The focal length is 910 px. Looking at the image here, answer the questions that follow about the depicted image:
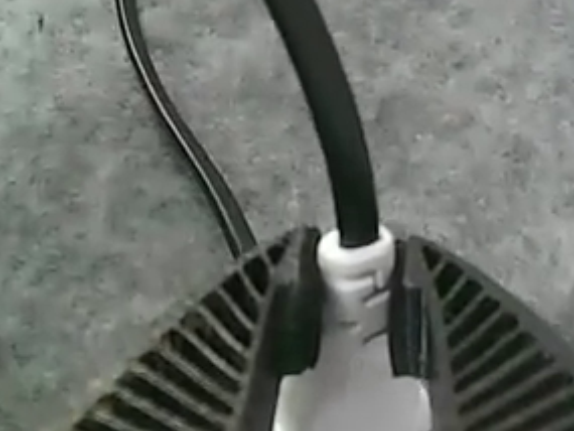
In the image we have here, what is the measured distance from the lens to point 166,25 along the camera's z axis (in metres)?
0.218

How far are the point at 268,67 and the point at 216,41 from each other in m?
0.015

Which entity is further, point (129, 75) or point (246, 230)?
point (129, 75)

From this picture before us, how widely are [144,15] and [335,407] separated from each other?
12.1cm

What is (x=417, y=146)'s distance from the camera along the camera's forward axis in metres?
0.197

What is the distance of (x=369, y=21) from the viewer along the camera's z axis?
0.214 metres

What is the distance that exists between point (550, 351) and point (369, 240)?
33 millimetres

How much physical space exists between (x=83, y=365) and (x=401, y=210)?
6.8 cm

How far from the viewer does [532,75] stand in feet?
0.666

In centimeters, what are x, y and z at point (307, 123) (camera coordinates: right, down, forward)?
(0.4, -2.0, 20.2)

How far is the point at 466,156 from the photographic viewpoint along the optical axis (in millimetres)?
195

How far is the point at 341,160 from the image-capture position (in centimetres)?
12.2

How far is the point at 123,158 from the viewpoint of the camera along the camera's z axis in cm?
20.2

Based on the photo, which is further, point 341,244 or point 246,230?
point 246,230

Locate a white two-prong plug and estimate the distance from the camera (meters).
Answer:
[339, 391], 0.134 meters

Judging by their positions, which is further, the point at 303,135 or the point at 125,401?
the point at 303,135

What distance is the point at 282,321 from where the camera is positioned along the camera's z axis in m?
0.119

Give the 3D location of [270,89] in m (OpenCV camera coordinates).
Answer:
(-0.004, -0.028, 0.207)
